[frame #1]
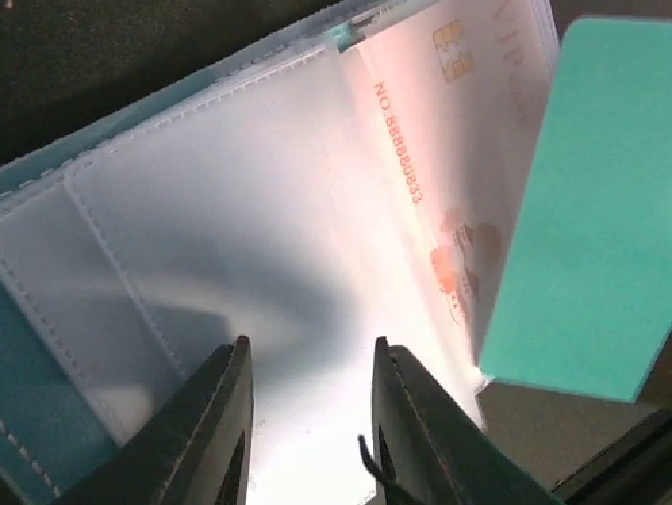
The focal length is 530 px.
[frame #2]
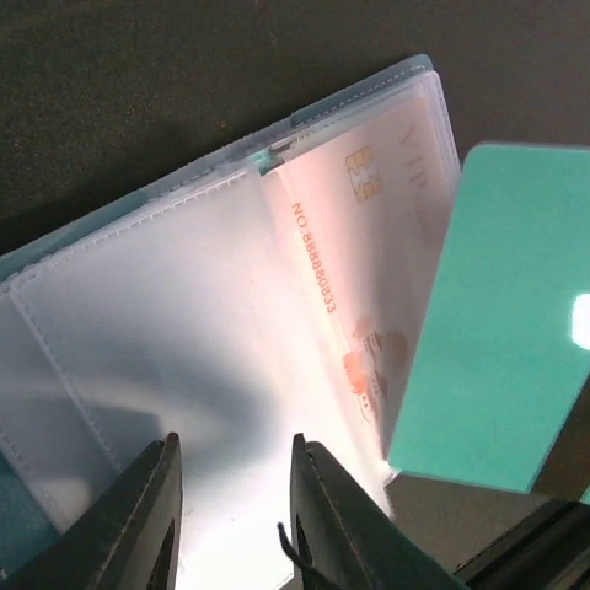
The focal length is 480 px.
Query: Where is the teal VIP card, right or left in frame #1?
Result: Right.
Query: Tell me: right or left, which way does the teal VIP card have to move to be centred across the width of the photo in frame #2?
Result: Left.
